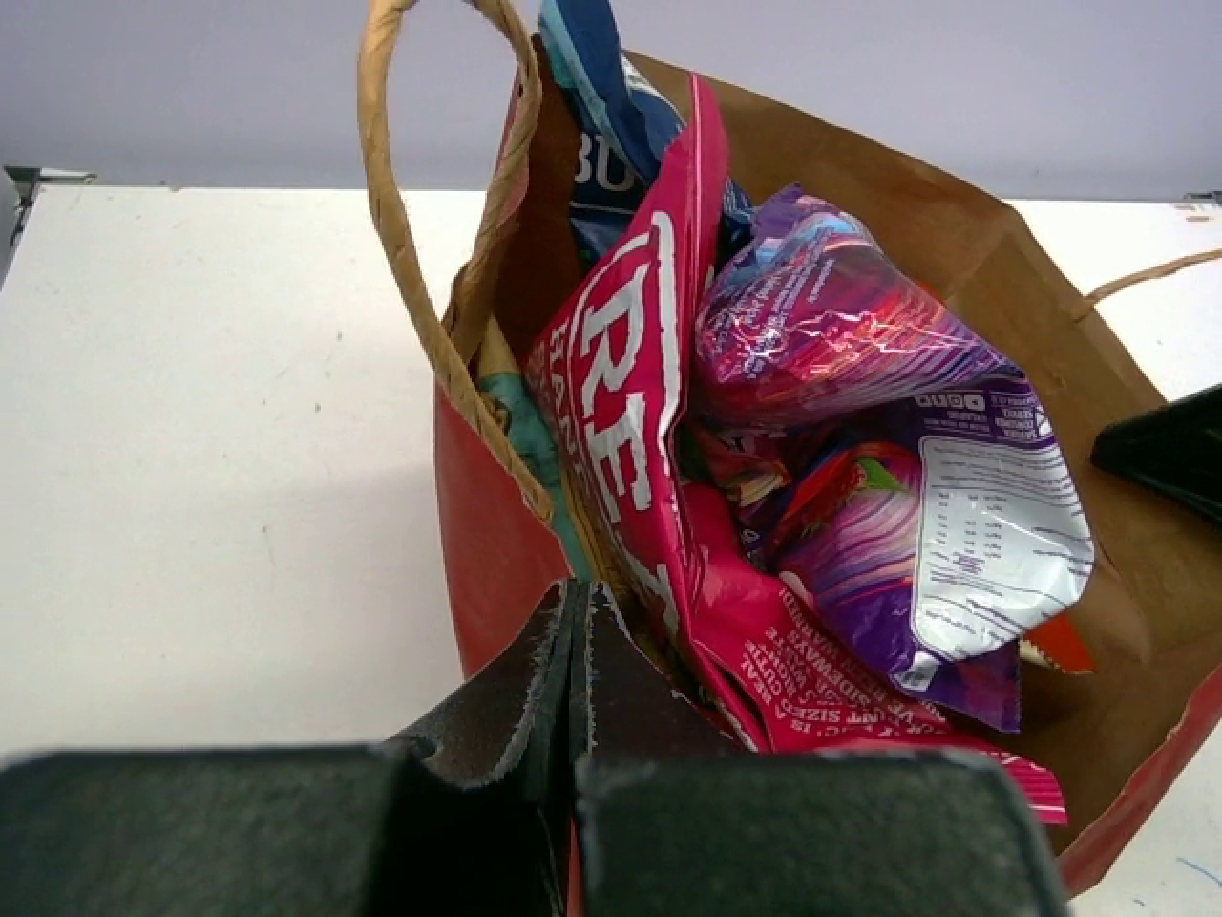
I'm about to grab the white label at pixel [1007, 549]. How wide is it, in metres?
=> Approx. 0.035 m
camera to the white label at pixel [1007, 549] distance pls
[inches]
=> Approx. 6.1 in
